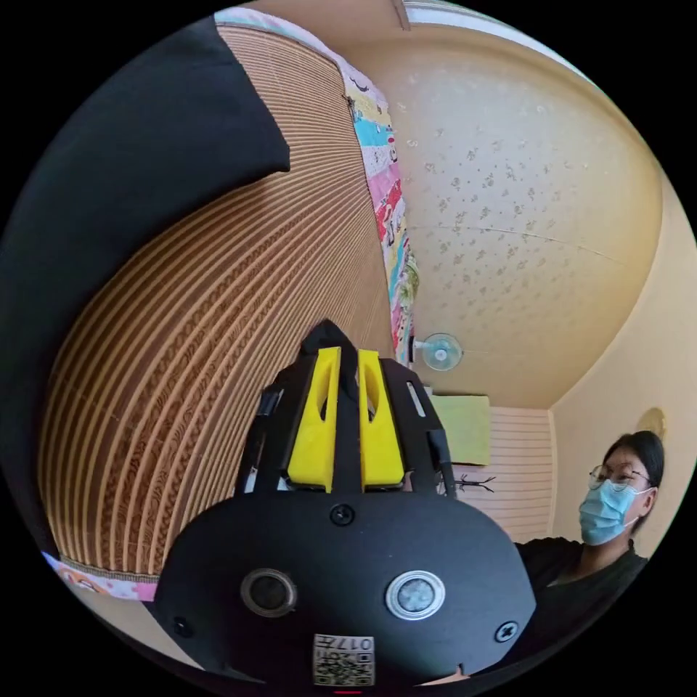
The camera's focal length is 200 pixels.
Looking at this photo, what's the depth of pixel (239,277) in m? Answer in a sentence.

The depth at pixel (239,277) is 0.2 m.

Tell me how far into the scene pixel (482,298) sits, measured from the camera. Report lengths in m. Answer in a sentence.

In camera coordinates, pixel (482,298) has a depth of 1.6 m.

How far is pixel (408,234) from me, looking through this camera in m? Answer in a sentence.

The distance from the camera to pixel (408,234) is 1.4 m.

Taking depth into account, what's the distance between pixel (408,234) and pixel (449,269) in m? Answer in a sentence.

The estimated distance from pixel (449,269) to pixel (408,234) is 0.4 m.

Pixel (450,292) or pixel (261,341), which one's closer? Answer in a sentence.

Comparing pixel (261,341) with pixel (450,292), the nearer to the camera is pixel (261,341).

